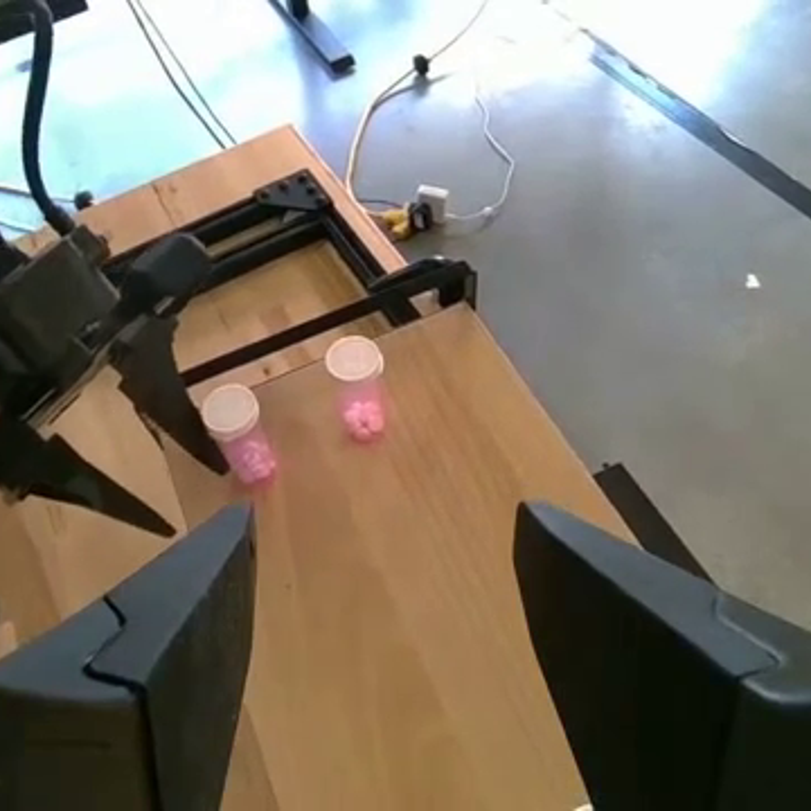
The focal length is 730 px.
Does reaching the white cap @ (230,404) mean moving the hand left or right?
left
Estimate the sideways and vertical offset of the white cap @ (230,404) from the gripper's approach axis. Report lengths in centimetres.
5.6 cm to the left, 6.5 cm down
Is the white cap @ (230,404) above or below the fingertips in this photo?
above
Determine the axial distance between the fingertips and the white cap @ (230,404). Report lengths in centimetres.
approximately 22.8 cm
